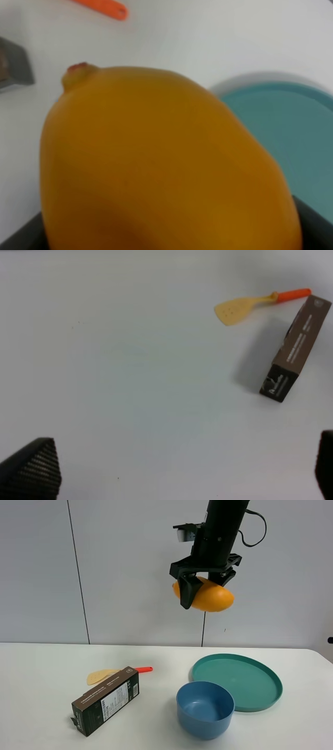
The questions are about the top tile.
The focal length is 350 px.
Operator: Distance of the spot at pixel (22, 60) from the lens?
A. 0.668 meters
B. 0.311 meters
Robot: B
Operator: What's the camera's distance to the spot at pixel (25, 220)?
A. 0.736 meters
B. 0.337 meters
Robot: B
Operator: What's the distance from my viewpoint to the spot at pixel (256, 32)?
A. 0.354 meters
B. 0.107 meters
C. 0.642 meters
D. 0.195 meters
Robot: A
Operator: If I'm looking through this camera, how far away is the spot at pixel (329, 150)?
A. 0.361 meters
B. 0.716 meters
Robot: A
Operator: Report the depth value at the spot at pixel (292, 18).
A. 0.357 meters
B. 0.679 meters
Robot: A
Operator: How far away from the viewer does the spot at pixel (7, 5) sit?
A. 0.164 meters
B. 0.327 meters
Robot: B
